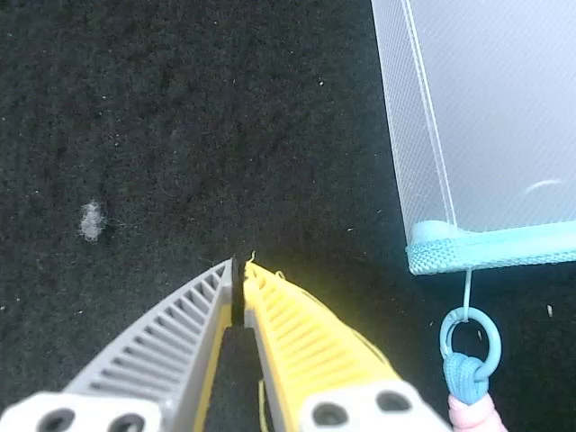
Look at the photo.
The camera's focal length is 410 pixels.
* **camera range to point (128, 358):** 8.4 centimetres
* **camera range to point (120, 396):** 7.5 centimetres
* **camera range to point (314, 398):** 7.4 centimetres
* **camera range to point (17, 385):** 14.3 centimetres
* **camera range to point (122, 180):** 15.9 centimetres
* **camera range to point (342, 42):** 17.2 centimetres
* **point (461, 139) depth value:** 16.0 centimetres
